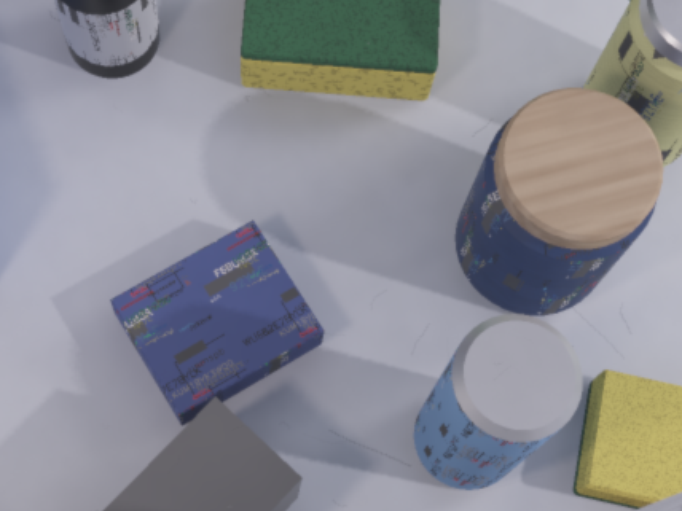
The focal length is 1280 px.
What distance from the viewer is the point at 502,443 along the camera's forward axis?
51.3cm

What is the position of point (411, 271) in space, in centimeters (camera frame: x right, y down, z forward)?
(3.7, 0.8, 66.5)

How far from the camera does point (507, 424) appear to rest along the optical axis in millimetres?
505

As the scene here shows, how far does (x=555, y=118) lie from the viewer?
57.4cm

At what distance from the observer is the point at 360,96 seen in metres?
0.694

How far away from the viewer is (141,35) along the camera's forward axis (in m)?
0.661

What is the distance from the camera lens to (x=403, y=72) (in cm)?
66.7

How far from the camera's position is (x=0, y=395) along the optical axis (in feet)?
2.064

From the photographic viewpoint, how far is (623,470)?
24.08 inches

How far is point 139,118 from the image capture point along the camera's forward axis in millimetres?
683

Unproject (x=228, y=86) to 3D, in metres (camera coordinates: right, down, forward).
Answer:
(-0.061, -0.091, 0.692)

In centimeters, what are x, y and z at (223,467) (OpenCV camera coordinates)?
(-5.2, 9.4, 56.3)
